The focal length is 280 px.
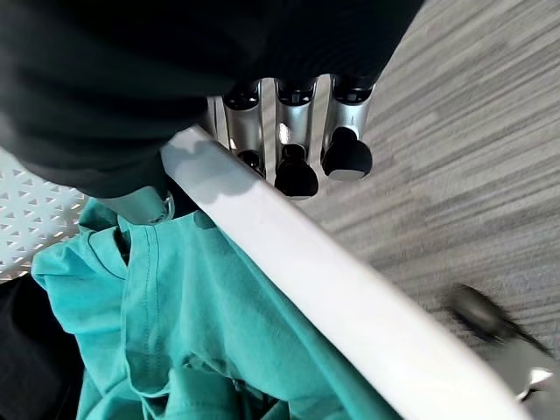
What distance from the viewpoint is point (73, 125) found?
46 mm

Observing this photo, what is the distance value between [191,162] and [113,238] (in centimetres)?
11.5

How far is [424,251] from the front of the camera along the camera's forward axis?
0.69 meters

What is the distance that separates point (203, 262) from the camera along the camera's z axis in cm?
11.3

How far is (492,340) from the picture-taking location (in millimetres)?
562

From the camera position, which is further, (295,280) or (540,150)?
(540,150)

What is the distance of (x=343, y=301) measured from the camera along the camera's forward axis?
0.199ft

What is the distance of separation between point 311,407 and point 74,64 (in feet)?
0.33

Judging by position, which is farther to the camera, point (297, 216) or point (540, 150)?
point (540, 150)

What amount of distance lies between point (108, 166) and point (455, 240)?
0.76m

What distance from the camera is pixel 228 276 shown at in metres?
0.10

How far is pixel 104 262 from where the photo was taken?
0.17m

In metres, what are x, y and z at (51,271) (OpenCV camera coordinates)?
(-0.134, 0.030, 0.174)

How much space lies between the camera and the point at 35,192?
21.6 cm

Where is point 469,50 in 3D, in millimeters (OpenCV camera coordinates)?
(501, -428, 679)

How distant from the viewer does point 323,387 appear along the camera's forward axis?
85 millimetres

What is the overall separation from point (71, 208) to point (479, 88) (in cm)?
84.7

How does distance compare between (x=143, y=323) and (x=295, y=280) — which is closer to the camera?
(x=295, y=280)

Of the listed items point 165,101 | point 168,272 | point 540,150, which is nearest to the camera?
point 165,101

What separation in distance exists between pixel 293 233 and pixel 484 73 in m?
0.85

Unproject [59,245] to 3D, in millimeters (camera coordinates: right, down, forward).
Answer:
(-131, 14, 176)

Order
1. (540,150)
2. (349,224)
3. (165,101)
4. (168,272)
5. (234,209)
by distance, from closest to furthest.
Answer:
(165,101)
(234,209)
(168,272)
(540,150)
(349,224)

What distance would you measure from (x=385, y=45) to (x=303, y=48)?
0.03 meters
